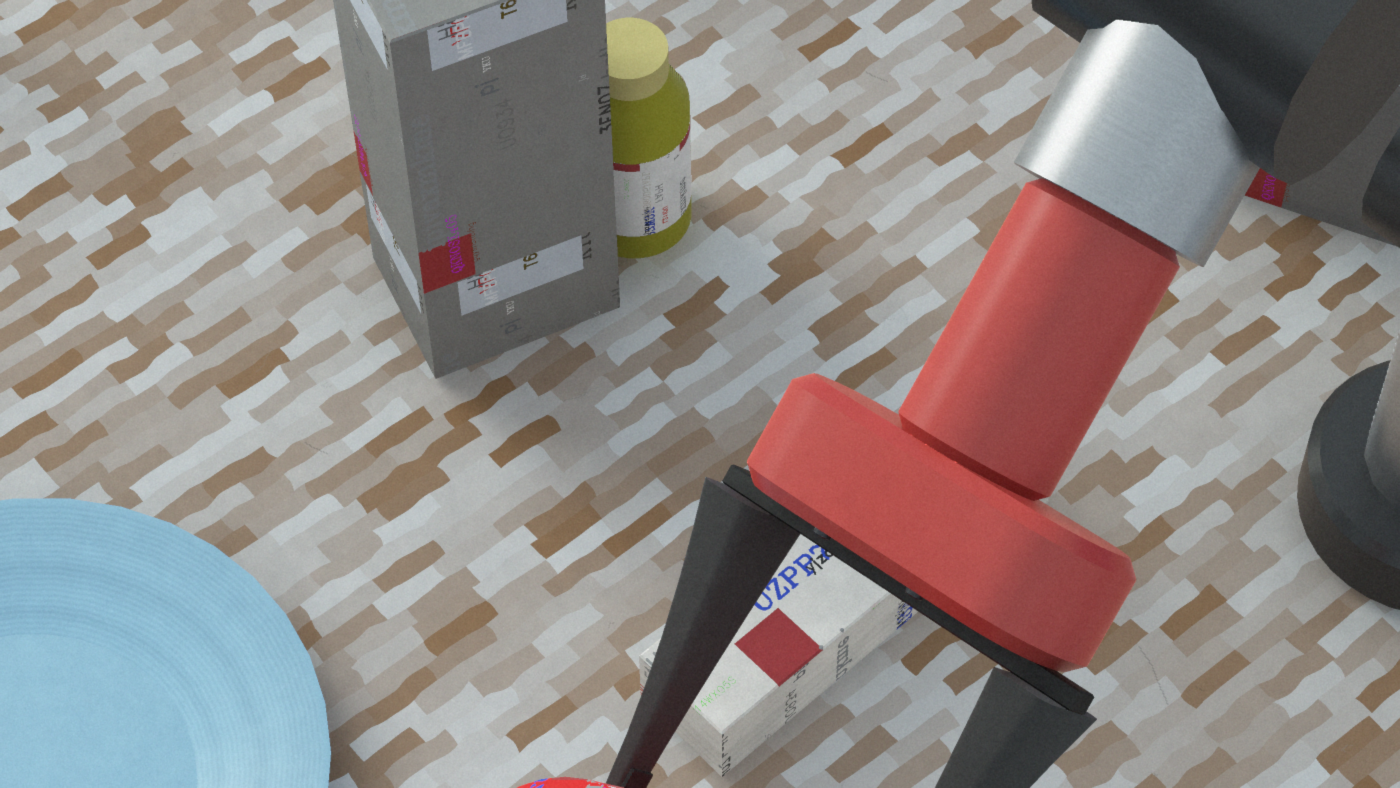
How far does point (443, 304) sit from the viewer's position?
4.065ft

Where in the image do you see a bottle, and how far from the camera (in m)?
(648, 140), 1.248 m

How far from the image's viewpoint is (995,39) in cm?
136.9

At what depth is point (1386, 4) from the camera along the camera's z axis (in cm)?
82.1

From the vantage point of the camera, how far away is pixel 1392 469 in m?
1.19

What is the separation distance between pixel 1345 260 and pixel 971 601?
0.53 metres

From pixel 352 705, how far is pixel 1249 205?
1.365 feet

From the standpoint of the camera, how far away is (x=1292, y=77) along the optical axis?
809mm

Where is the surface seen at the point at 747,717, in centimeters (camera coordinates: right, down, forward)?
(1.7, 11.5, 116.0)

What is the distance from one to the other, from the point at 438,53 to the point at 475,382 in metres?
0.19

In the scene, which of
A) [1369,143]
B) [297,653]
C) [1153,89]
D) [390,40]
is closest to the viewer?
[1153,89]

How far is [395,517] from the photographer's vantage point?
124.3 cm

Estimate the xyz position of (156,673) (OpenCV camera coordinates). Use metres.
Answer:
(-0.200, 0.103, 1.201)

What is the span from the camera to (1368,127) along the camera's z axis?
4.129ft

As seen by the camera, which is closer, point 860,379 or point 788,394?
point 788,394

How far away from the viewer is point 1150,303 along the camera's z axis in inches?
33.37

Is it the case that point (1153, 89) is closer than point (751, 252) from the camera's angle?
Yes

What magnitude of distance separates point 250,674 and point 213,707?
18mm
